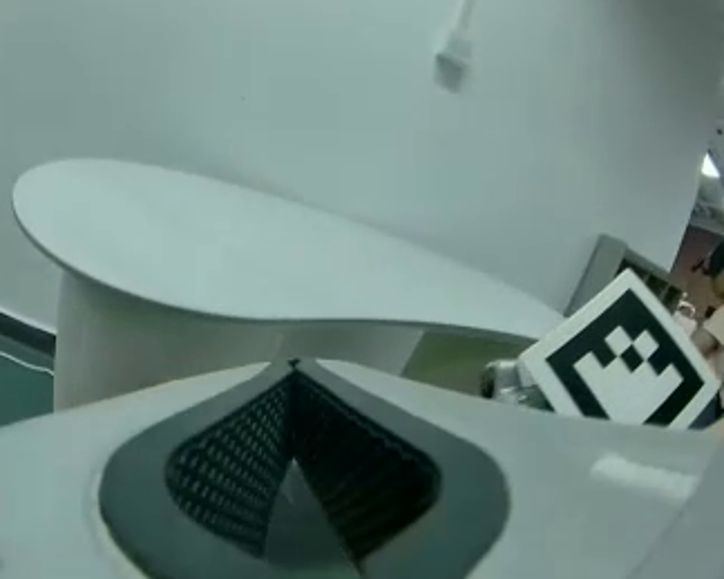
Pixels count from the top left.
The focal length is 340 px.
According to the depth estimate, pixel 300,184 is 33 inches from the camera.
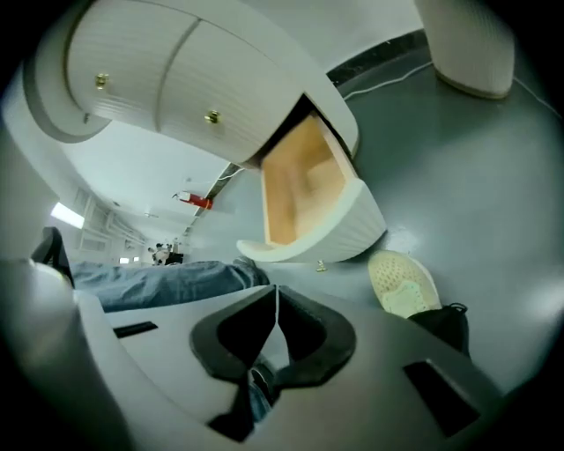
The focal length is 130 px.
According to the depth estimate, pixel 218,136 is 9 inches from the camera.
